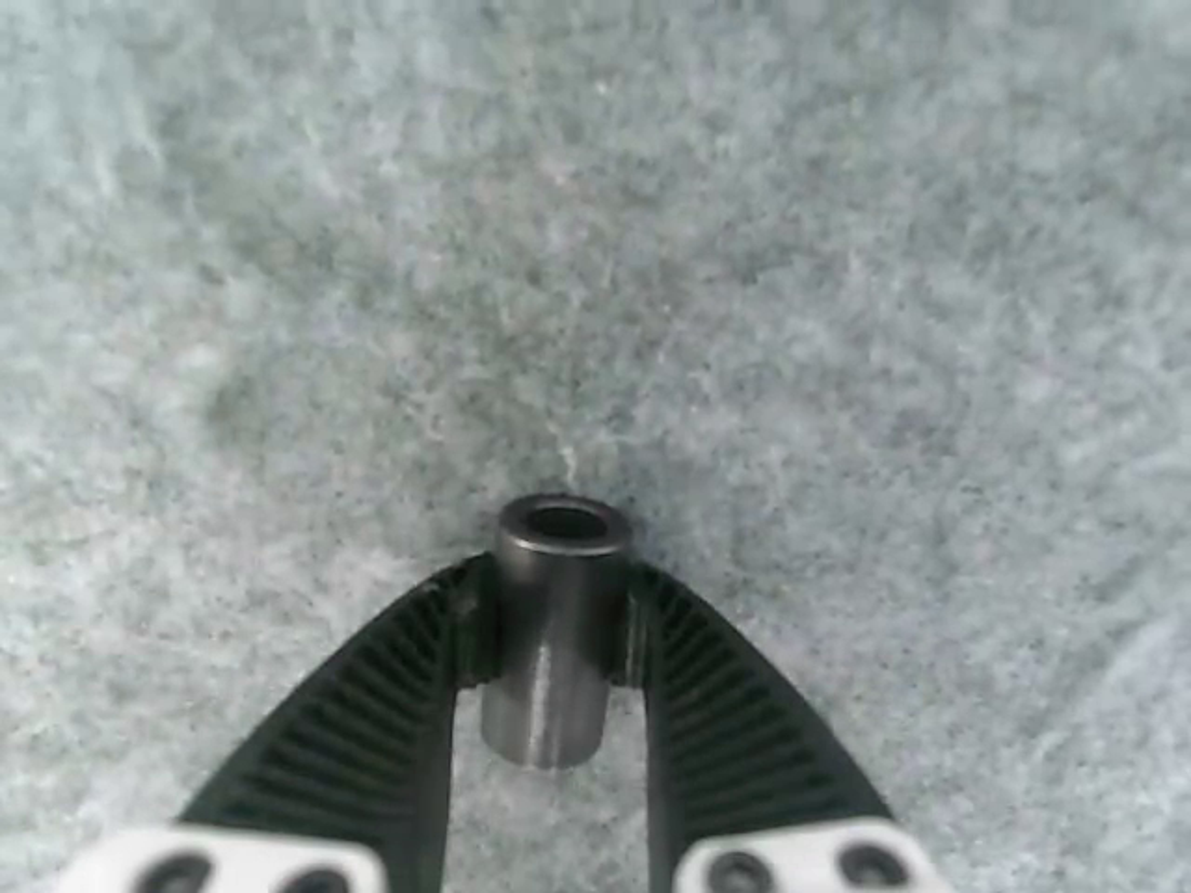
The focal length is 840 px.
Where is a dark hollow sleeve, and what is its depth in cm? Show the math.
Position in the image: (555, 661)
Opposite edges: (551, 770), (572, 495)
Span in the image = sqrt((572 - 551)**2 + (770 - 495)**2) = 276 px
Physical span ~ 3.9 cm
Distance = focal length * physical span / span in the image = 840 * 3.9 / 276 = 11.9 cm
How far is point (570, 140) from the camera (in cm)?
10.7
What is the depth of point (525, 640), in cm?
11.2
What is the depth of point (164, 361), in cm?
11.8
